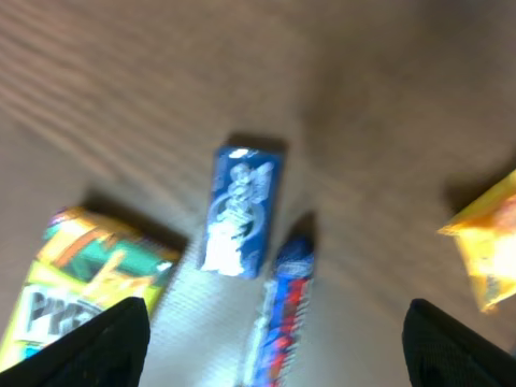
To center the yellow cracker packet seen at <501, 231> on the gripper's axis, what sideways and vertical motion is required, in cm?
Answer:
Go 12.7 cm right and 3.1 cm down.
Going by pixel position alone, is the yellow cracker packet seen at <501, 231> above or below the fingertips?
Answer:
The yellow cracker packet seen at <501, 231> appears above the fingertips in the picture.
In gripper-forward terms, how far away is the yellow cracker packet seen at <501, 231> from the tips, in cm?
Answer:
Still 9.4 cm.
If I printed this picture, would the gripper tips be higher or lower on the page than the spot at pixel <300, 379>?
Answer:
In the picture, the gripper tips appear higher than the spot at pixel <300, 379>.
